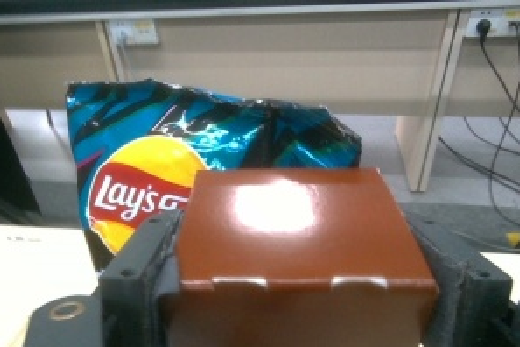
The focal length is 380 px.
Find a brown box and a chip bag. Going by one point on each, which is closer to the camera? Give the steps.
Brown box: pixel (296, 314), depth: about 7.7 cm
Chip bag: pixel (154, 130), depth: about 15.4 cm
Comparison: 7.7 < 15.4
Closer to the camera: brown box
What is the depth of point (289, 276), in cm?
7.5
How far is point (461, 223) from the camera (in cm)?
136.6
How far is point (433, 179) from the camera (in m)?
1.597
